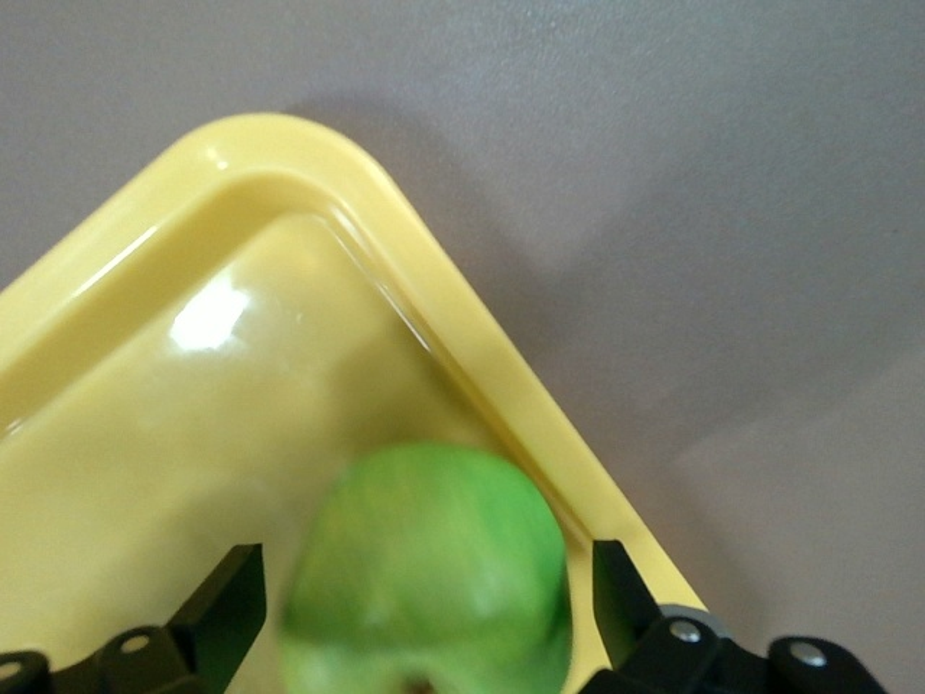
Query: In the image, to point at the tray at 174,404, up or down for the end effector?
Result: Up
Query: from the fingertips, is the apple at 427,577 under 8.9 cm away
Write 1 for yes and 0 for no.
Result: 1
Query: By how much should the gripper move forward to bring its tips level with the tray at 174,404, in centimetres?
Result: 1.6 cm
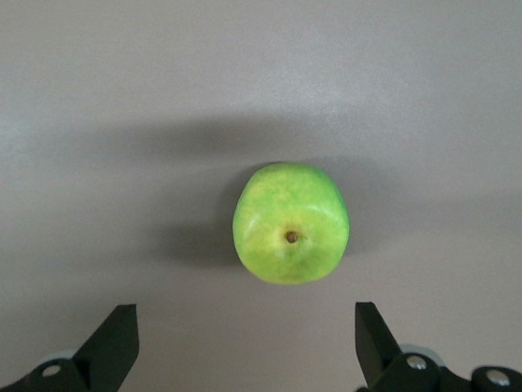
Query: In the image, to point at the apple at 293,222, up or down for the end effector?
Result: Up
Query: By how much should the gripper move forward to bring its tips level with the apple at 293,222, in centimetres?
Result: 6.9 cm
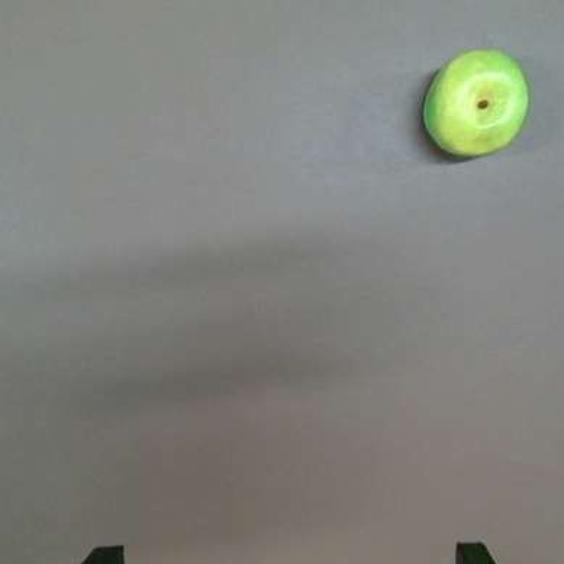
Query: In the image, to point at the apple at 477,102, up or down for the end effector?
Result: Up
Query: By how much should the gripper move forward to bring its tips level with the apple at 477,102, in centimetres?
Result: 29.6 cm
